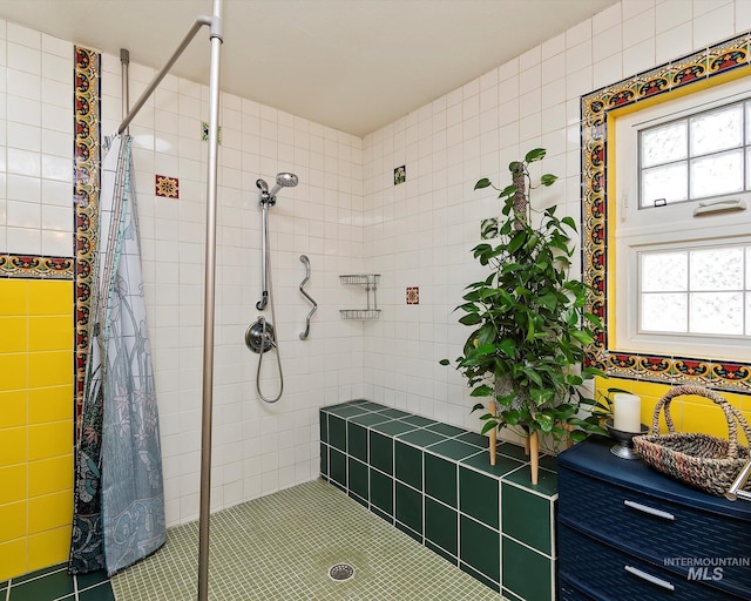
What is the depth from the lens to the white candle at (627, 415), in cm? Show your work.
Opposite edges: (627, 393), (627, 432)
True size parallel to the image plane: about 14.0 cm
Size in the image = 432 - 393 = 39 px
Focal length: about 410 px
Distance from the camera = focal length * true size / size in the image = 410 * 14.0 / 39 = 147.2 cm
